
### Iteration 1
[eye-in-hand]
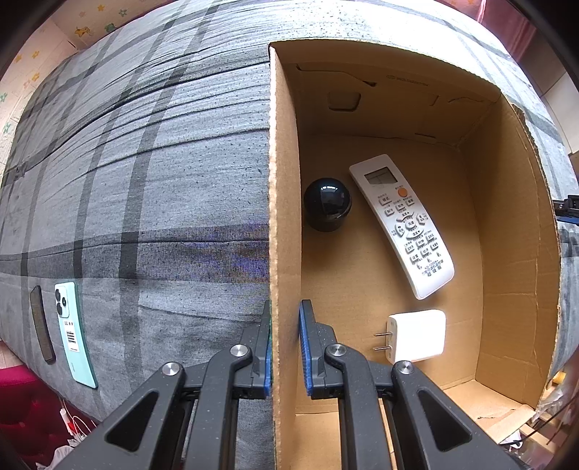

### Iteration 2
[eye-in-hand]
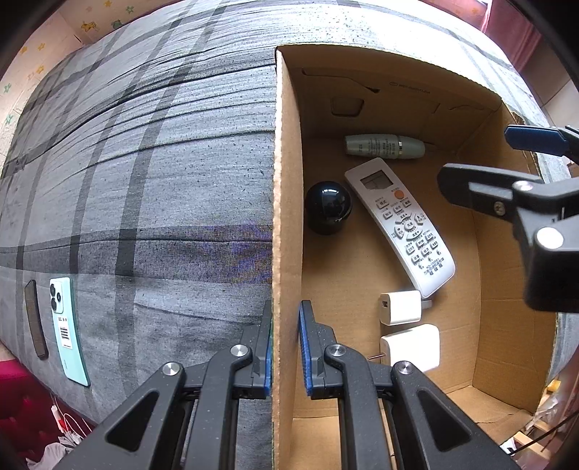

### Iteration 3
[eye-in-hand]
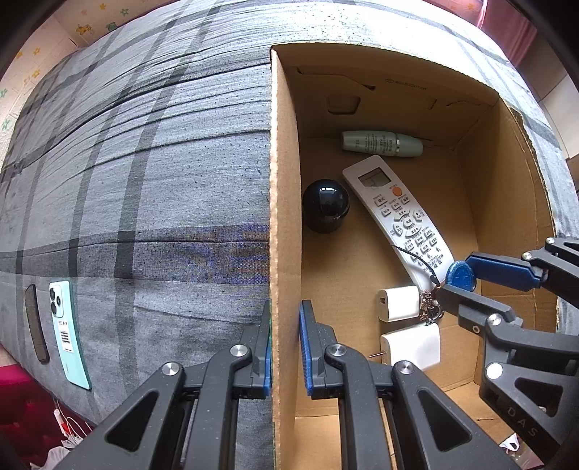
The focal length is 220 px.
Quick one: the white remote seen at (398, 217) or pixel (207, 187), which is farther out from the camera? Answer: pixel (207, 187)
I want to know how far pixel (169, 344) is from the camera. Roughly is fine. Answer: 7 inches
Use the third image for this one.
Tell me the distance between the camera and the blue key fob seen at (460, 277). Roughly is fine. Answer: 4 inches
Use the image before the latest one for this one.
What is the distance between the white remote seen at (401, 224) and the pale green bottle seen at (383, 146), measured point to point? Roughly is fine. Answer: 3 inches
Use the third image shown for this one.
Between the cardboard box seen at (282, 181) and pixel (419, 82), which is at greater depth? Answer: pixel (419, 82)
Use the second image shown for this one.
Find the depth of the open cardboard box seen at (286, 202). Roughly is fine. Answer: 4 inches
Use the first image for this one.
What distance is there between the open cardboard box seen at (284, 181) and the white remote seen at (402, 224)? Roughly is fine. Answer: 5 inches
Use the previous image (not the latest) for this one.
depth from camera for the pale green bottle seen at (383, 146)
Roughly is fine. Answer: 7 inches
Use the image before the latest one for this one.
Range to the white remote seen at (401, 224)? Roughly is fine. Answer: 7 inches
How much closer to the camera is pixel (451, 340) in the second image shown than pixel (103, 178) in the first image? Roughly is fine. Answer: 2 inches
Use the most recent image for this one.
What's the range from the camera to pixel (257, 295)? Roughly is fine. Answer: 7 inches
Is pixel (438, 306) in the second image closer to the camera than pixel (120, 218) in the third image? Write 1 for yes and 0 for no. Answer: 1
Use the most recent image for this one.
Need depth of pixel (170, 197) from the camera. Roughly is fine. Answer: 8 inches
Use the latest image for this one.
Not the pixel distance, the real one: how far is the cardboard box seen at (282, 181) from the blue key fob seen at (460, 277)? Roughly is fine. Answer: 5 inches
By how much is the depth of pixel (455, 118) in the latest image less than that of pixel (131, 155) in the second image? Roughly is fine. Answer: 3 inches
